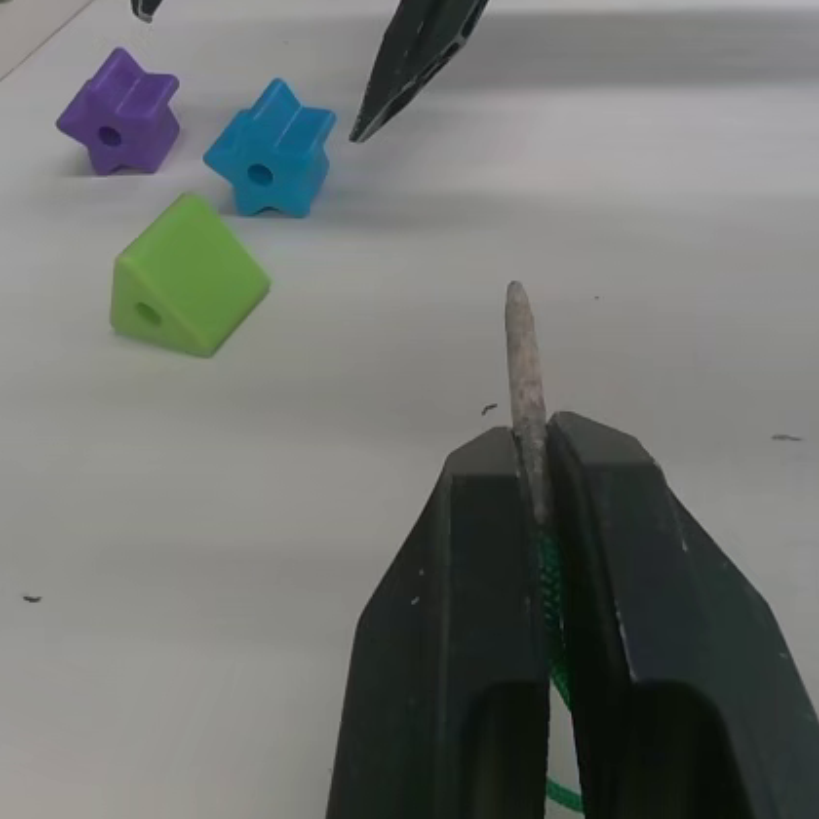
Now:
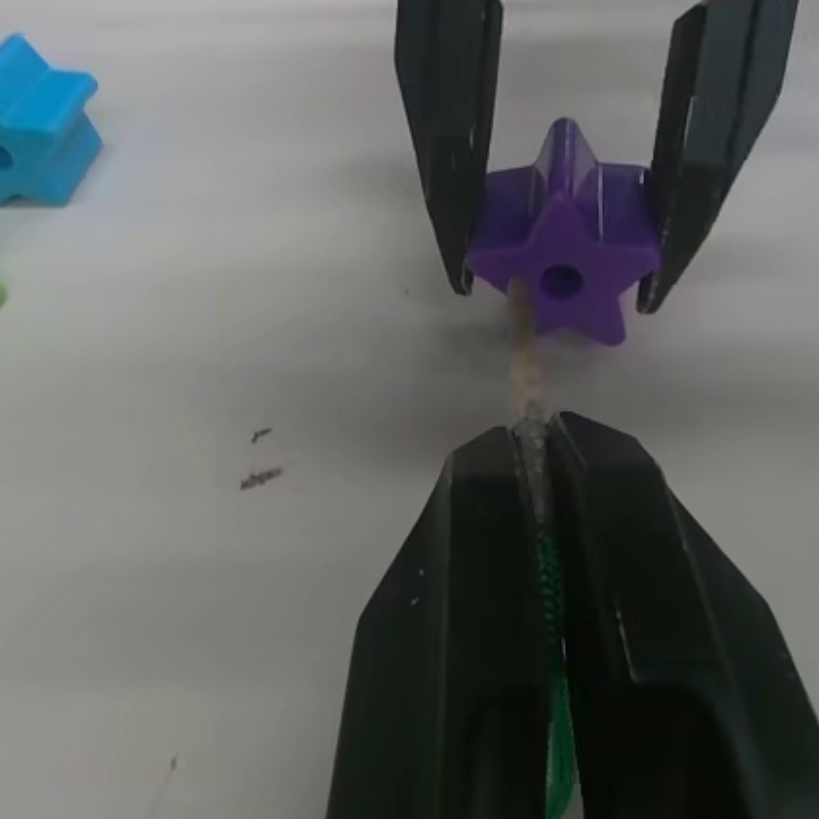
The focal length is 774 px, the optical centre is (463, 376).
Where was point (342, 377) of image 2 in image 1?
[555, 363]
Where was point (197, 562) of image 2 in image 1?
hidden
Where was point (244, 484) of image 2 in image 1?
hidden
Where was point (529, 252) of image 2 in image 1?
moved
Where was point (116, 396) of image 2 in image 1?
[369, 370]
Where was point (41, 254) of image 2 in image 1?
[292, 256]
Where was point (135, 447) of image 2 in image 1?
[390, 409]
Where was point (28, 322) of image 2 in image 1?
[289, 309]
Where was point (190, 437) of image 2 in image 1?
[434, 404]
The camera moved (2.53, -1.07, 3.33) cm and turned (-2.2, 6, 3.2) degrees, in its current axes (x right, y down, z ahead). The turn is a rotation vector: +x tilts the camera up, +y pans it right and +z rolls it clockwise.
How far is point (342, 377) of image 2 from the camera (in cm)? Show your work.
In image 1: (555, 363)
Lens distortion: small
Corrected for the turn = (555, 363) rotated by (2.2, -6, -3.2) degrees = (472, 331)
Parallax in x = 472 − 342 = 130 px
Pixels from centre = 472 − 463 = 9 px
Depth = (focal length × move right − pixels from centre × move ahead) / parallax = (774 × 2.53 − 9 × 3.33) / 130 = (1958.22 − 29.97) / 130 = 1928.25 / 130 = 14.8 cm
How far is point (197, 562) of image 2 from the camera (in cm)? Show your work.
In image 1: hidden, so can't triangulate
Depth by eye ≈ 12.4 cm
